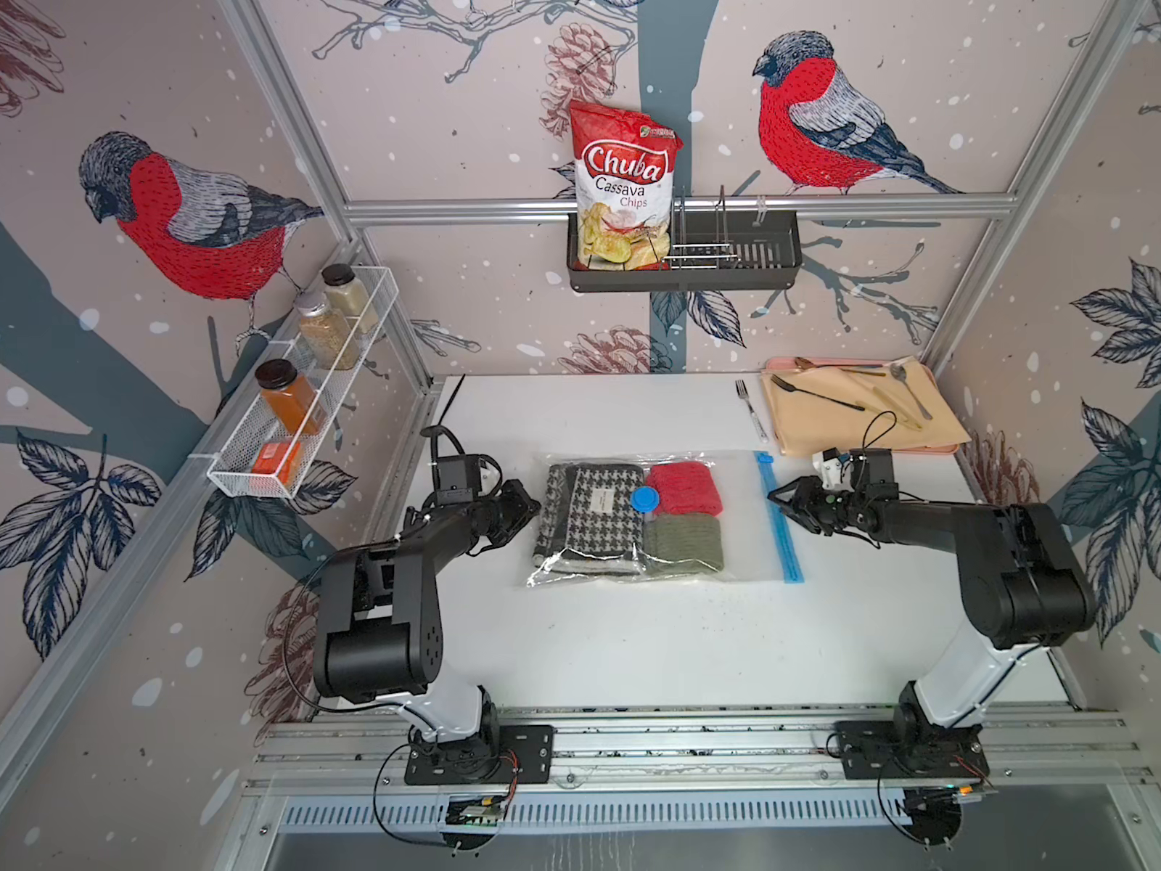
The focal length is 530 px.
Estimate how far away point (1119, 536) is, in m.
0.776
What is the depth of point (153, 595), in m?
0.605
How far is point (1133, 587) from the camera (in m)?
0.755
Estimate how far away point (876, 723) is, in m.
0.761
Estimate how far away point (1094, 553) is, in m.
0.819
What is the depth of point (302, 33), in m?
0.761
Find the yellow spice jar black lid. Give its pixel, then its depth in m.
(345, 294), 0.819 m
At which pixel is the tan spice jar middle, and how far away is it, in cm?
(324, 330), 76.1 cm
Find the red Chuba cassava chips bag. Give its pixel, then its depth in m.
(623, 159), 0.797 m
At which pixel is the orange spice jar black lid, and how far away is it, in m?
(289, 398), 0.675 m
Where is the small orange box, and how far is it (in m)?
(273, 459), 0.682 m
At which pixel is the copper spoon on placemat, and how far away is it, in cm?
(802, 364), 124.1 cm
